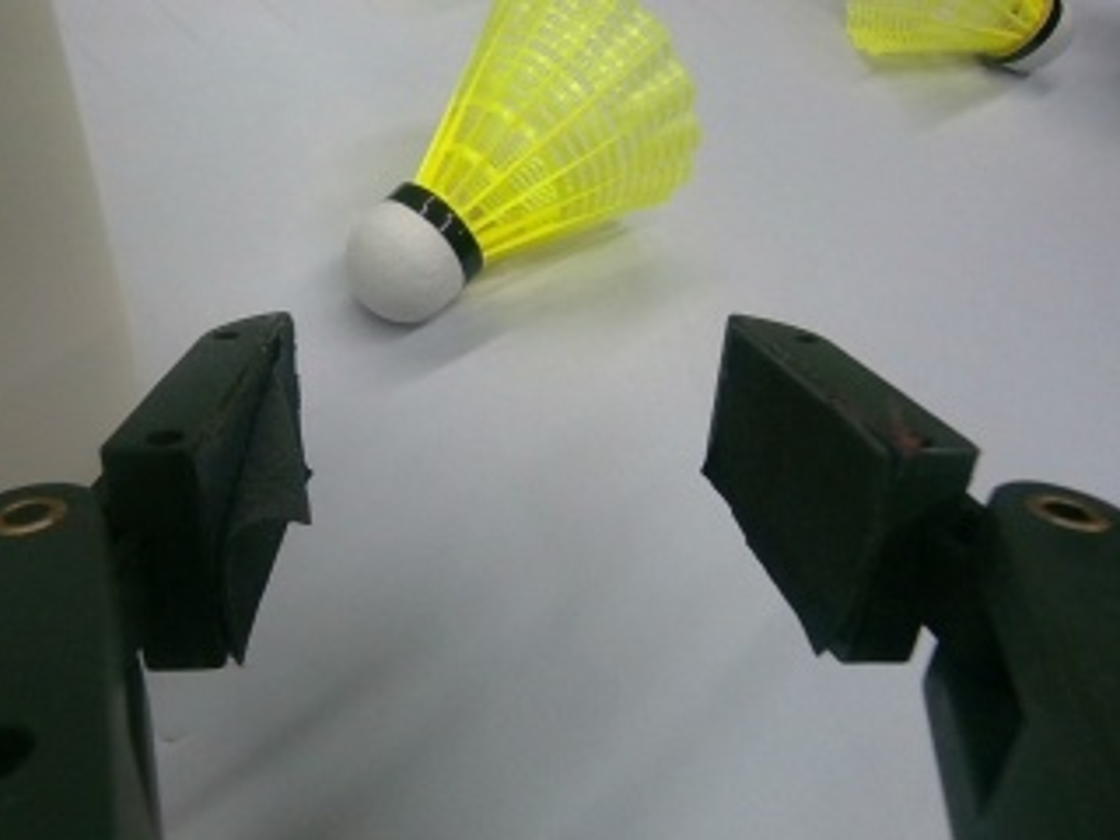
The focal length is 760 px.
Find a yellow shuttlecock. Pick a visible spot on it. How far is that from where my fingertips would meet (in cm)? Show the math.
Where the fingertips would meet: pixel (503, 387), depth ≈ 10.8 cm
Yellow shuttlecock: pixel (568, 131), depth ≈ 16.3 cm
Forward = object depth - fingertip depth = 16.3 - 10.8 = 5.5 cm
Right of the fingertips ≈ 1.7 cm
Down from the fingertips ≈ -5.8 cm
Straight-line distance = √(forward² + right² + down²) = √(5.5² + 1.7² + (-5.8)²) = 8.2 cm
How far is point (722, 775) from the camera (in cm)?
13.3
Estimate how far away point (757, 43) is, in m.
0.289
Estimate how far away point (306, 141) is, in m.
0.210
